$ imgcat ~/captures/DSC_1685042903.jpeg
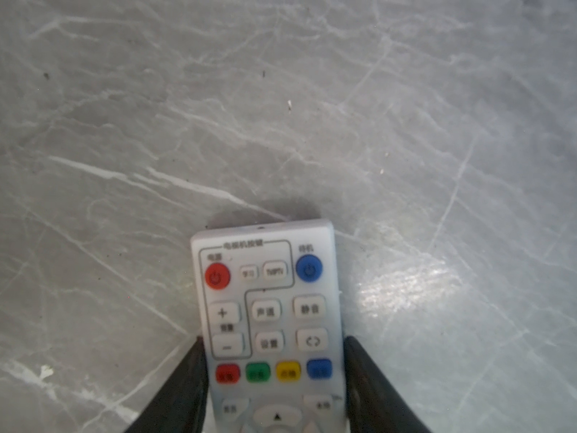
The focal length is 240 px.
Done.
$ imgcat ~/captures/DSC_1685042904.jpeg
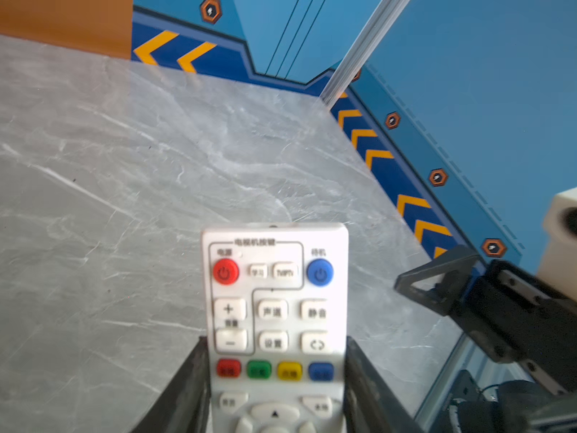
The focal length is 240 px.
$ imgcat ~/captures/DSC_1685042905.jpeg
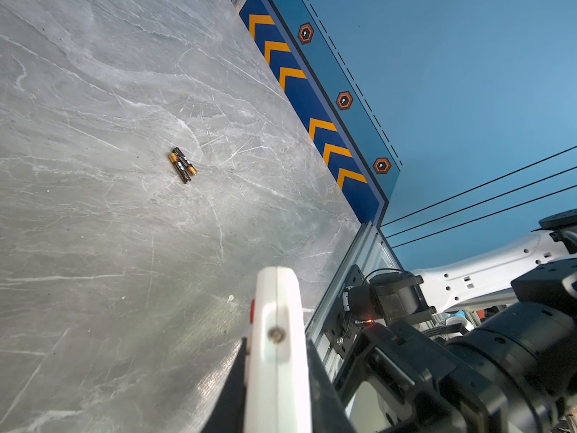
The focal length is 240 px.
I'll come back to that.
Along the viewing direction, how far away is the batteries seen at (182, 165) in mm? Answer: 339mm
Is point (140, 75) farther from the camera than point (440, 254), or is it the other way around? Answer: point (440, 254)
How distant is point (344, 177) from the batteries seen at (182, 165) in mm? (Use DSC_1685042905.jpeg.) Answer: 521mm
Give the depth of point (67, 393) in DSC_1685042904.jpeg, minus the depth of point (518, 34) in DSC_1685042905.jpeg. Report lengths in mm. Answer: -274mm
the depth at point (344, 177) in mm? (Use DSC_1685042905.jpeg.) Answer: 748mm
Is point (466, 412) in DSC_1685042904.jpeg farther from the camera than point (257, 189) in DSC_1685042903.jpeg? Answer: yes
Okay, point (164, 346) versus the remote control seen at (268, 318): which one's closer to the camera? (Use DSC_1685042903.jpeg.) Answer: the remote control seen at (268, 318)
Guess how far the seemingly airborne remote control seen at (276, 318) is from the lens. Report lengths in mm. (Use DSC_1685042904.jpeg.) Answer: 79mm
